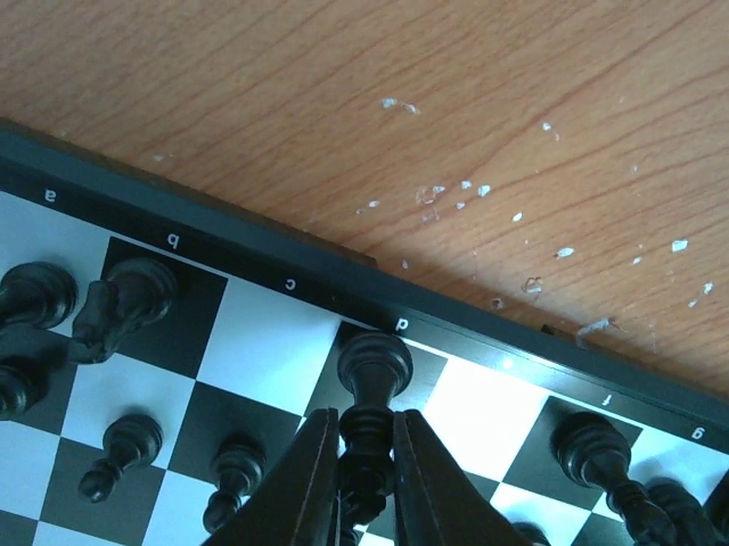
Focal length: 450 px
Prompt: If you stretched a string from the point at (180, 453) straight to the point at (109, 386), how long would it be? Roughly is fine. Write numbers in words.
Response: One inch

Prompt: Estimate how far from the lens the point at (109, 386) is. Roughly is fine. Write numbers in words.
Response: Five inches

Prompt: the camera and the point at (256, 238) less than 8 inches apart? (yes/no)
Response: Yes

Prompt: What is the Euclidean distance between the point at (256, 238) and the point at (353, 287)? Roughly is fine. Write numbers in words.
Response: One inch

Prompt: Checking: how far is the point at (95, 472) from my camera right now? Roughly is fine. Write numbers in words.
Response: Four inches

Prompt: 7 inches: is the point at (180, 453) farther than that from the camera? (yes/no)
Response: No

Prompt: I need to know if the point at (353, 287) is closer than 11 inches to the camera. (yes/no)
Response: Yes

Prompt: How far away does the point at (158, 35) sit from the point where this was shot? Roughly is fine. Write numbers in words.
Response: Five inches

